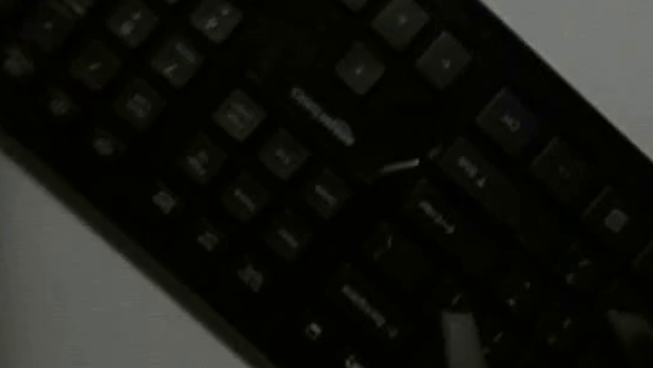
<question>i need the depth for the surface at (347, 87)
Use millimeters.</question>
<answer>299mm</answer>
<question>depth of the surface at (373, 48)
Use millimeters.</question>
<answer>300mm</answer>
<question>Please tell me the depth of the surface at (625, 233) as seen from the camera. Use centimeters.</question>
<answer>29.4cm</answer>
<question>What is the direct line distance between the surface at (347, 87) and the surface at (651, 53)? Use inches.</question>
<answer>4.1in</answer>
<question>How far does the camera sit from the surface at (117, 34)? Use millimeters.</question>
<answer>300mm</answer>
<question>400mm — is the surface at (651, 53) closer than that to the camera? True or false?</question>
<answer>True</answer>
